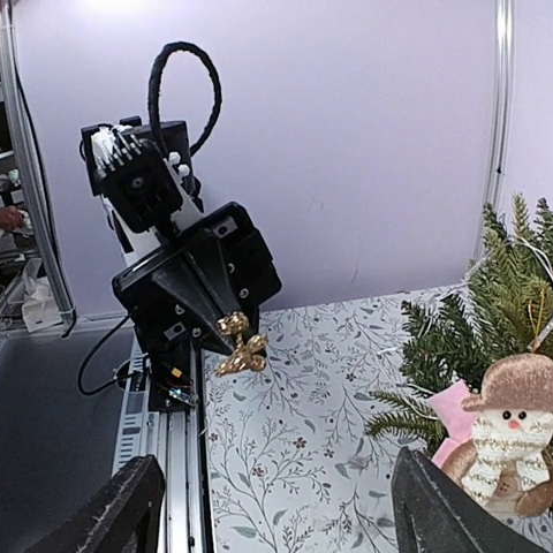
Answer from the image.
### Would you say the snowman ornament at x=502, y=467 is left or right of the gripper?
Right

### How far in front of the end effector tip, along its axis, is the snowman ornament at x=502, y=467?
5.2 cm

